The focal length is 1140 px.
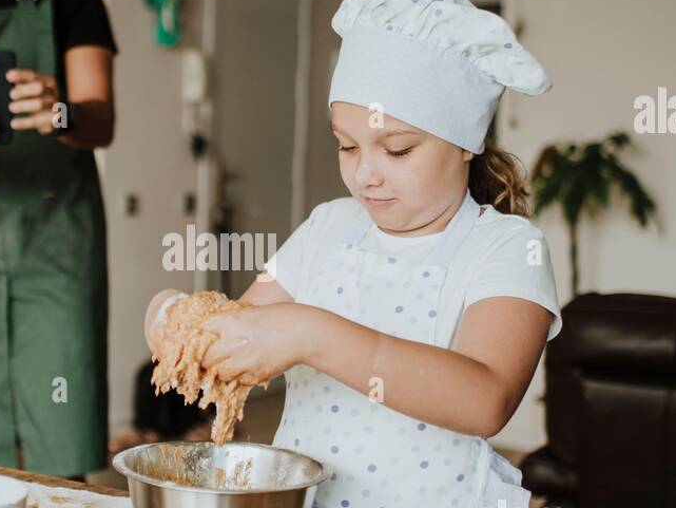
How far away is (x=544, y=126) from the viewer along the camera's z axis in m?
5.40

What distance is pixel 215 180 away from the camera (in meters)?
6.01

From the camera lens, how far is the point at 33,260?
7.74 ft

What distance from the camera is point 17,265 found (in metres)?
2.35

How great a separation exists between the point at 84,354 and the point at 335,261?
958mm

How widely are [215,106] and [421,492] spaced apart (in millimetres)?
4703

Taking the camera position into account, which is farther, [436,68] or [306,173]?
[306,173]

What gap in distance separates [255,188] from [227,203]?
0.33m

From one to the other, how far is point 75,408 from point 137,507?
1.24 meters

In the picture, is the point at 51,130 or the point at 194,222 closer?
the point at 51,130

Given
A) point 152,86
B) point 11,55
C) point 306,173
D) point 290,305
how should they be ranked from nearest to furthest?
point 290,305 < point 11,55 < point 152,86 < point 306,173

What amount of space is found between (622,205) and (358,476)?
402cm

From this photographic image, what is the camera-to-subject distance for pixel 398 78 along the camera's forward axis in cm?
139

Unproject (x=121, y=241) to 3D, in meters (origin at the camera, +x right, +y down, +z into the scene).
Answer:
(-0.99, -0.06, 5.19)

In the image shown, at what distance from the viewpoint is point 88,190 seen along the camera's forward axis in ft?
8.09

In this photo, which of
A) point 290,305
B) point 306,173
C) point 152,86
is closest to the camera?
point 290,305

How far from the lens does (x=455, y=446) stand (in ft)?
4.87

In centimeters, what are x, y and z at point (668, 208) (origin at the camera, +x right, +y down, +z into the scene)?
(144, -19, 520)

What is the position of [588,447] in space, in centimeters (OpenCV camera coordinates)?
(48, 37, 225)

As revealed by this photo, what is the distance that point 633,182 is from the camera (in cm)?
504

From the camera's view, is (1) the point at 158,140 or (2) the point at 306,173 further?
(2) the point at 306,173

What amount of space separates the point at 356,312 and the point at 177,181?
4200 millimetres

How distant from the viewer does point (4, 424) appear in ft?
7.60
